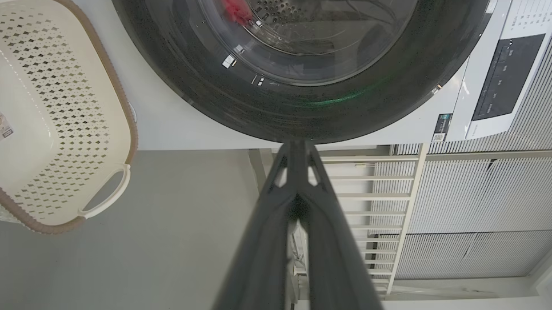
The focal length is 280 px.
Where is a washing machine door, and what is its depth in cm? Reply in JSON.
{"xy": [140, 15], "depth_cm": 36.1}
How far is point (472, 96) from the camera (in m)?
0.471
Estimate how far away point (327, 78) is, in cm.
44.1
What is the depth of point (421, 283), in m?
3.190
